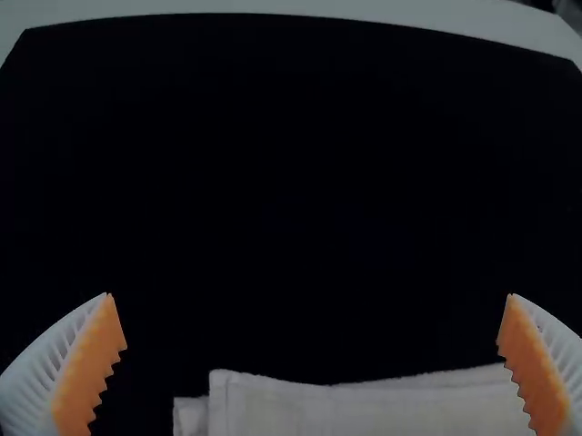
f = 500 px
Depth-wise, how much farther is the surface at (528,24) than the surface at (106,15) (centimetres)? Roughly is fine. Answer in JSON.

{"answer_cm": 24}

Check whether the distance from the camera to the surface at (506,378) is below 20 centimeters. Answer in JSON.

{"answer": false}

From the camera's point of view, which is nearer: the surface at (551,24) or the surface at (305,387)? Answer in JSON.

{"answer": "surface at (305,387)"}

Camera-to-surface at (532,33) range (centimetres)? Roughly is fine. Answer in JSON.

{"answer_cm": 87}

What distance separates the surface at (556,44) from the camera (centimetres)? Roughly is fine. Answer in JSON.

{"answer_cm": 87}

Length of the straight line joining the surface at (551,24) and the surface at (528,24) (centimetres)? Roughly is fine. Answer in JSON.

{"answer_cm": 11}

